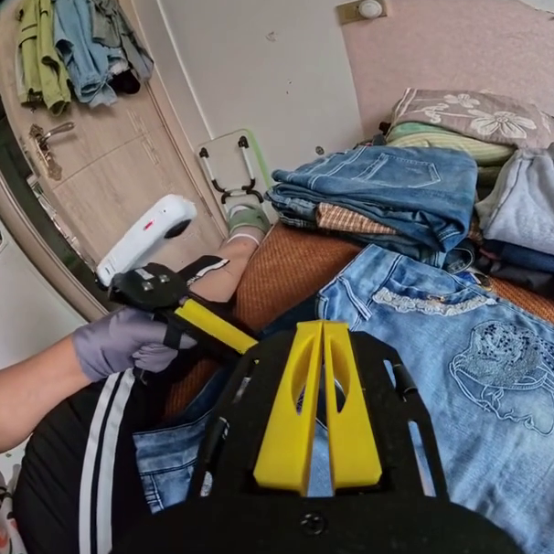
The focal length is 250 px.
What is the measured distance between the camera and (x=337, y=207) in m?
0.501

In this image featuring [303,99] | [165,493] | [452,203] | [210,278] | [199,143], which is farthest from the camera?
[199,143]

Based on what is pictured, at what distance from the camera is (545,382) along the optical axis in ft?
0.587

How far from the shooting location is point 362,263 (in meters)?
0.427

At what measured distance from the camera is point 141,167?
1408mm

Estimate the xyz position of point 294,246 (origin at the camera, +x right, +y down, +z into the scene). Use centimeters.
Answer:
(4.0, -7.1, 59.0)

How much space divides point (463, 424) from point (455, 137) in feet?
2.294

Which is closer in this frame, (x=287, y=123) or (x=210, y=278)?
(x=210, y=278)

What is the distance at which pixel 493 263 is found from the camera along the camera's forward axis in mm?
336

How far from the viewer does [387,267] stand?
39.9 centimetres

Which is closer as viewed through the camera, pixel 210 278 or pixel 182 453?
pixel 182 453

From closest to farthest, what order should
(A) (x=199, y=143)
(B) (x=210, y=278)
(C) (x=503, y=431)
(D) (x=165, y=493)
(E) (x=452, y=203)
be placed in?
(C) (x=503, y=431) < (D) (x=165, y=493) < (E) (x=452, y=203) < (B) (x=210, y=278) < (A) (x=199, y=143)

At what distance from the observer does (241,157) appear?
1.629 m

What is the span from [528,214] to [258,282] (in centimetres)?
52.5

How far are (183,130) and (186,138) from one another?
0.065m

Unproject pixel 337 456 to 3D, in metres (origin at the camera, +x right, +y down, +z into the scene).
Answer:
(0.015, 0.047, 0.055)

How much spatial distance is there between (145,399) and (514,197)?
0.694 meters

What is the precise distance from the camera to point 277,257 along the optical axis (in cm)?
58.9

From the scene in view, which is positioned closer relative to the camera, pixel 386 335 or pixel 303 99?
pixel 386 335

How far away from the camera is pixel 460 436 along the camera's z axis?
0.198m

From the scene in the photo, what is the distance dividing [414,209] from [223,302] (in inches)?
15.81

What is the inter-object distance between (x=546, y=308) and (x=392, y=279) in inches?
10.68

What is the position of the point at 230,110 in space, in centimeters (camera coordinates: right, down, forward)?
(-32.5, -104.3, 146.1)
